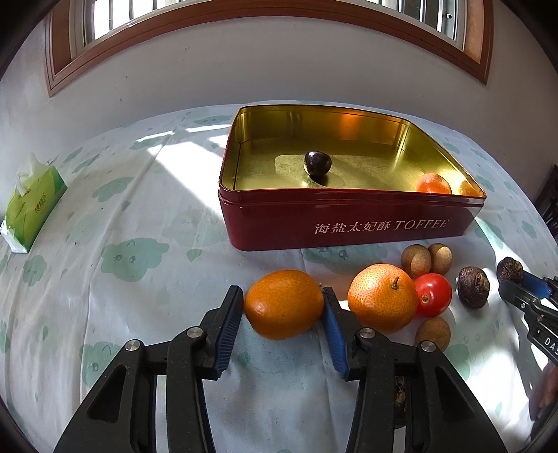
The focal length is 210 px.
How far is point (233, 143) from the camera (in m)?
0.184
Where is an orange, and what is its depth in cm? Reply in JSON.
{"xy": [284, 304], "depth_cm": 9.3}
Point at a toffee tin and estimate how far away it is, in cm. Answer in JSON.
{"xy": [349, 223], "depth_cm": 13.5}
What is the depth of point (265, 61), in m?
0.402
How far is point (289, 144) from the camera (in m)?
0.252
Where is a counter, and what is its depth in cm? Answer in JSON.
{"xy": [122, 279], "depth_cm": 12.8}
